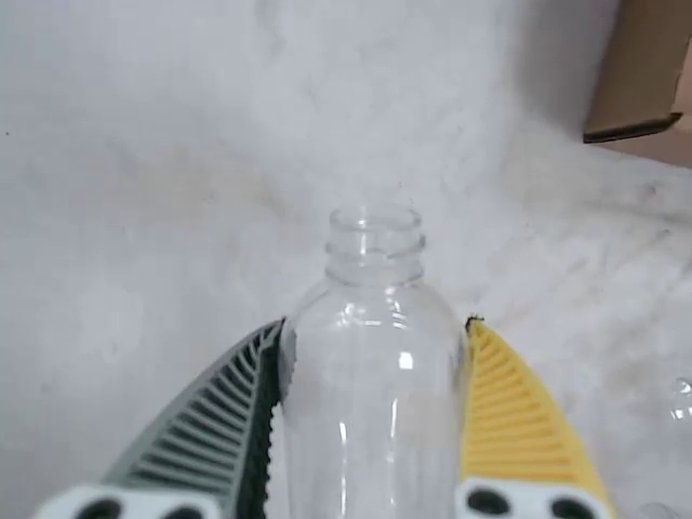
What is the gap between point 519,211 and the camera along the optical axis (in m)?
0.183

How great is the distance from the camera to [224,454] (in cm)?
8.5

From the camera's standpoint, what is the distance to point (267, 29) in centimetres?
17.5

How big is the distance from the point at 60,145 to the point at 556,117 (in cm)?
18.3

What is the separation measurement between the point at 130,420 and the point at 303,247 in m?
0.100

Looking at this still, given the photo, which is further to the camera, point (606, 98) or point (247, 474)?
point (606, 98)

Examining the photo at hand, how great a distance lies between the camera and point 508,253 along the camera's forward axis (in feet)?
0.607

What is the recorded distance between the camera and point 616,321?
0.616 ft

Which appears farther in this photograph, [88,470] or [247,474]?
[88,470]

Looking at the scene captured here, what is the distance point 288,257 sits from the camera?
18.7cm

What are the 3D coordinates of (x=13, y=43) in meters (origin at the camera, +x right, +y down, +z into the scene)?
(-0.122, -0.080, 0.178)

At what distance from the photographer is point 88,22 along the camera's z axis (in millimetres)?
176

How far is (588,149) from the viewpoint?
0.179 metres

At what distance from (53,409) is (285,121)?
5.86 inches

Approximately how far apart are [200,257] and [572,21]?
0.160m

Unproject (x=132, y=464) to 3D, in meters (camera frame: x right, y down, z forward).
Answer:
(-0.035, 0.033, 0.081)
